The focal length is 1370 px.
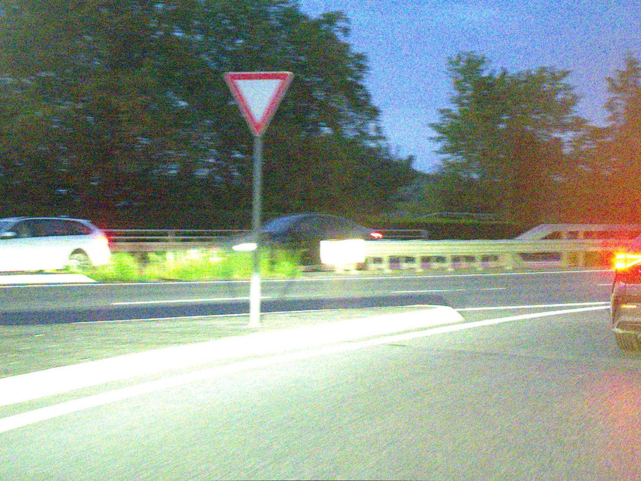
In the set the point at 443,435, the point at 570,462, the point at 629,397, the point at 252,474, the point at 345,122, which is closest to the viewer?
the point at 252,474

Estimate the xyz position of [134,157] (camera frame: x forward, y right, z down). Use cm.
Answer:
(5173, -704, -311)

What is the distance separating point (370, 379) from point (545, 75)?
65.4 metres

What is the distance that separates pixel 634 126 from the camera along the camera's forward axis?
74.9 meters

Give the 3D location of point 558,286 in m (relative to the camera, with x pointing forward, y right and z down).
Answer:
(28.75, 4.98, 0.95)

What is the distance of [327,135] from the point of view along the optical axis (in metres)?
59.2

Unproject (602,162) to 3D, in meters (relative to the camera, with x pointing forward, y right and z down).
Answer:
(74.46, 15.28, -4.22)

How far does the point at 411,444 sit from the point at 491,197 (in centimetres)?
6926

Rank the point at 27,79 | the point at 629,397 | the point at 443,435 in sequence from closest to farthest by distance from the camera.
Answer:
the point at 443,435 → the point at 629,397 → the point at 27,79

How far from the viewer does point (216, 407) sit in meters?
11.0

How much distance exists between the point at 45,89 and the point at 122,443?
4313 centimetres

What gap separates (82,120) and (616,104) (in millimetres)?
37077

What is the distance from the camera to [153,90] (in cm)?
5007

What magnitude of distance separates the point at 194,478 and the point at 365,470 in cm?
110

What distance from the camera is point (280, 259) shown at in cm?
2993

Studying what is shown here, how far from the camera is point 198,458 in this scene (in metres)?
8.72

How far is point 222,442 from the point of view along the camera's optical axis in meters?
9.38

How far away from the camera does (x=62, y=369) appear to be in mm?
11922

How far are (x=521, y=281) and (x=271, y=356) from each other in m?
16.3

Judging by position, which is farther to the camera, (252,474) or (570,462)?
(570,462)

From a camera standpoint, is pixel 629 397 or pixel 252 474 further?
pixel 629 397

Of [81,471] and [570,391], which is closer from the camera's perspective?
[81,471]

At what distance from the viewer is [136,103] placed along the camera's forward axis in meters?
49.0
